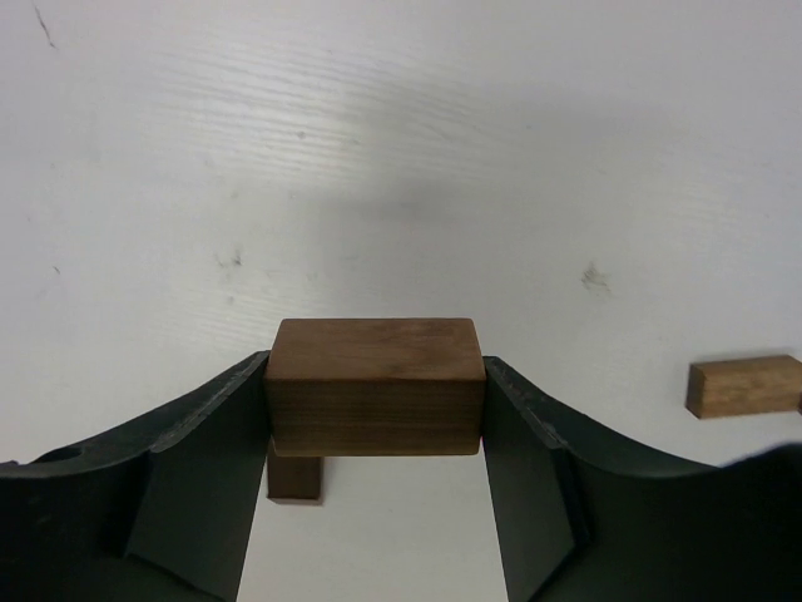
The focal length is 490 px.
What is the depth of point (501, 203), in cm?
25.3
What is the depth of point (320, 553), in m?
0.32
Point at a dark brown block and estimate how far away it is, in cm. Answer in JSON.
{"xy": [357, 388], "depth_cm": 13.0}
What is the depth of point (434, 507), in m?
0.31
